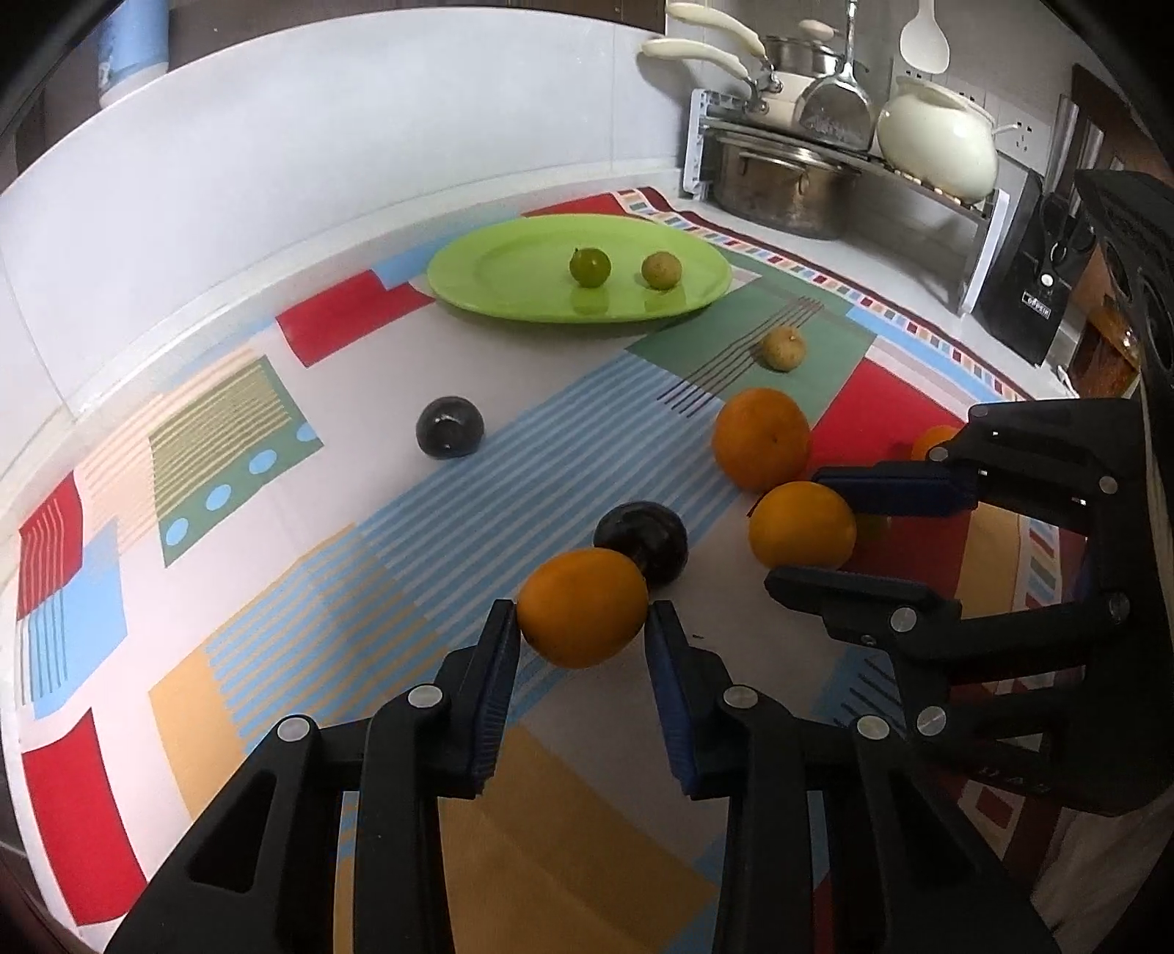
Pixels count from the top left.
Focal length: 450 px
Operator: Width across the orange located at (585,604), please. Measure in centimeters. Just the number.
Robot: 3.4
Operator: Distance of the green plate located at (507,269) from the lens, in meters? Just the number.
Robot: 0.304
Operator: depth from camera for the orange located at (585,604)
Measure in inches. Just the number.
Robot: 4.3
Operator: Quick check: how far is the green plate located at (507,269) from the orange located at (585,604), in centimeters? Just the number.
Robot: 28.4
